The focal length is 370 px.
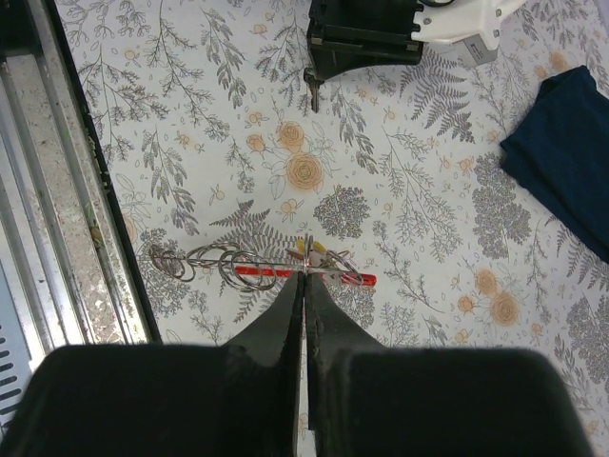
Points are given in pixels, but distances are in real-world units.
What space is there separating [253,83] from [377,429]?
399 millimetres

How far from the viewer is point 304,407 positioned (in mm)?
78

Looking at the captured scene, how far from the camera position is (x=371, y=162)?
41.3 cm

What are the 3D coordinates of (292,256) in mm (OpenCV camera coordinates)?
(-15, 24, 376)

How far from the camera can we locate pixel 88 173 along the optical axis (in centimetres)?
33.4

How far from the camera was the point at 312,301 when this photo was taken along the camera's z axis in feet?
0.362

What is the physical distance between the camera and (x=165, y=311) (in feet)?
1.112

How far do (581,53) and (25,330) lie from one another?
29.22 inches

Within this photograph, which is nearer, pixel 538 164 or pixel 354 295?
pixel 354 295

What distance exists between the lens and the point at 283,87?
394 mm

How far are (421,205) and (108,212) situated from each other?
1.055 feet

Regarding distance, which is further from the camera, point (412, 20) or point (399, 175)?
point (399, 175)

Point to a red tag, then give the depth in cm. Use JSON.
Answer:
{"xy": [259, 271], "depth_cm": 36.4}

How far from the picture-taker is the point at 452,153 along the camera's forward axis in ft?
1.455

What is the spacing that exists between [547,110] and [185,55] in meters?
0.433

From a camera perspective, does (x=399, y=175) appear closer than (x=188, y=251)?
No

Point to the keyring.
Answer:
(221, 263)

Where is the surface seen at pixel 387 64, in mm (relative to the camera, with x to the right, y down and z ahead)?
(72, -153, 336)

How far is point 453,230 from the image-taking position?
43.2 centimetres
